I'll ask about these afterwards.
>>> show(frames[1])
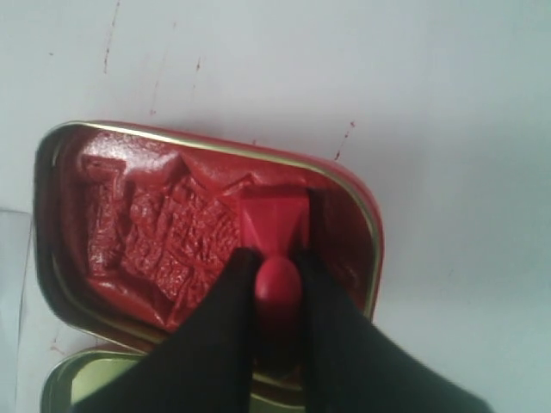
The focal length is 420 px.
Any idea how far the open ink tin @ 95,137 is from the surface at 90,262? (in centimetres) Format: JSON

{"value_cm": 5.3}

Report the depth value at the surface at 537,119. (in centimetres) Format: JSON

{"value_cm": 19.5}

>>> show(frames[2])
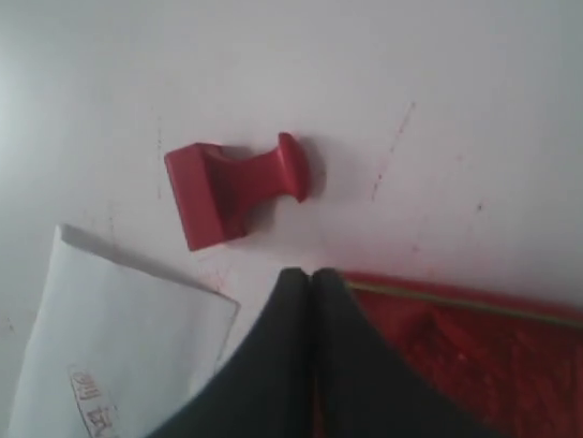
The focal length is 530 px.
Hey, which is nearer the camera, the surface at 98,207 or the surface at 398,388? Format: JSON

{"value": "surface at 398,388"}

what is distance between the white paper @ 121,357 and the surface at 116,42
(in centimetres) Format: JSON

{"value_cm": 14.4}

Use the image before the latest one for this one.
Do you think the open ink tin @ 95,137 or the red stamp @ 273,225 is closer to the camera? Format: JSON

{"value": "red stamp"}

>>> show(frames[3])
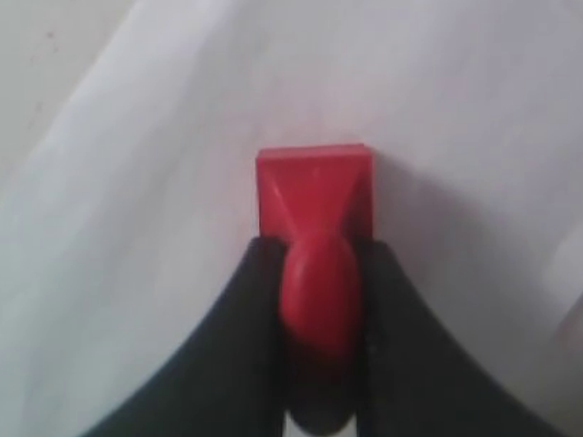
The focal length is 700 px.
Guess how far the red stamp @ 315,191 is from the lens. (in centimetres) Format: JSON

{"value_cm": 11.9}

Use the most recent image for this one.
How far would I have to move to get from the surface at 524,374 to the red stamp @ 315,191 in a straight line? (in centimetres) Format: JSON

{"value_cm": 6.5}

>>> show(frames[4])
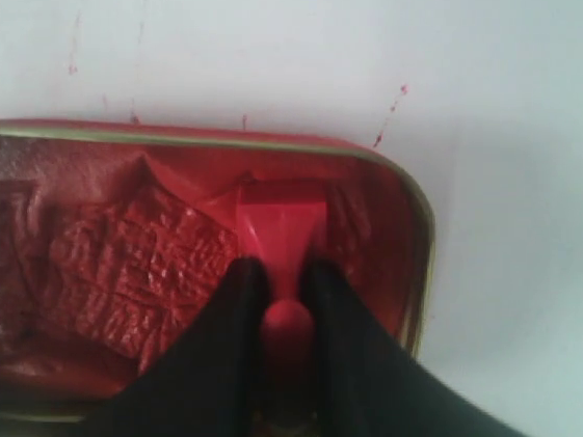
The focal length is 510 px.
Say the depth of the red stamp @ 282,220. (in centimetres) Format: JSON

{"value_cm": 11.0}

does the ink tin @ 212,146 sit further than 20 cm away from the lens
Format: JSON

{"value": false}

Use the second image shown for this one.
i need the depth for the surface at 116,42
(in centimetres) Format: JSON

{"value_cm": 24.0}

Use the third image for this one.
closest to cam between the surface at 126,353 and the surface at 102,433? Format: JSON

{"value": "surface at 102,433"}

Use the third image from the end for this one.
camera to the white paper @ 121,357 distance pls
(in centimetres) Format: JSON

{"value_cm": 24.9}

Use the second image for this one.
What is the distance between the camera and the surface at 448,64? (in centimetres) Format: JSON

{"value_cm": 18.3}

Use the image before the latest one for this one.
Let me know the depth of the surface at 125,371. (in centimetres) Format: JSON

{"value_cm": 14.9}

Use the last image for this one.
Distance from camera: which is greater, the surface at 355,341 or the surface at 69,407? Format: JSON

{"value": "surface at 69,407"}

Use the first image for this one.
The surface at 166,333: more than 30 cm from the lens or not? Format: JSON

{"value": false}

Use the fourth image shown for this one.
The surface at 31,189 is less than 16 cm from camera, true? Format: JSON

{"value": true}

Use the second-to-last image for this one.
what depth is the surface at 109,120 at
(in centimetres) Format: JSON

{"value_cm": 13.9}

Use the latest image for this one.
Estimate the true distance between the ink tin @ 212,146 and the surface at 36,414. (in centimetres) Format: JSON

{"value_cm": 8.3}

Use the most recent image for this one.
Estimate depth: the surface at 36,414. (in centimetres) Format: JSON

{"value_cm": 13.4}

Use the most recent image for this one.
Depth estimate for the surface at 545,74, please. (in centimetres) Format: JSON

{"value_cm": 14.0}

